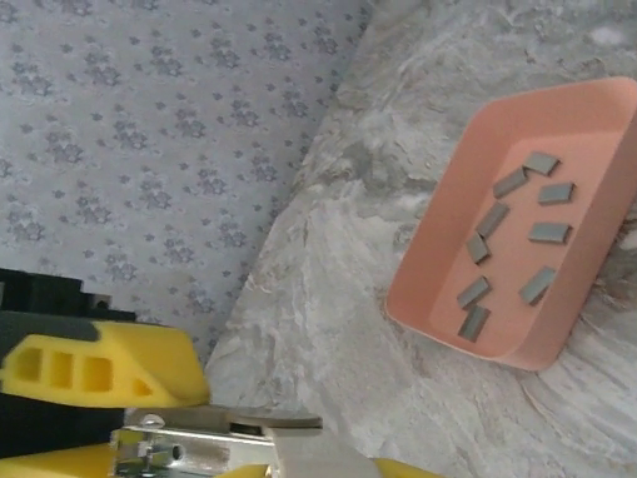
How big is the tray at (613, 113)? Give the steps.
Real span: about 18.8 cm
Edge pixels: (460, 349), (589, 81)
Span in the image = sqrt((589 - 460)^2 + (349 - 81)^2) = 297 px
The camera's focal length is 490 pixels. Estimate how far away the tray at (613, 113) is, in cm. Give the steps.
Distance = focal length * real span / span in the image = 490 * 18.8 / 297 = 31.0 cm
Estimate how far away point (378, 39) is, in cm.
68.5
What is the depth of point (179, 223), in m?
0.729
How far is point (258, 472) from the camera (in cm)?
8.5
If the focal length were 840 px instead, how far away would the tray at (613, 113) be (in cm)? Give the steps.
Distance = focal length * real span / span in the image = 840 * 18.8 / 297 = 53.2 cm
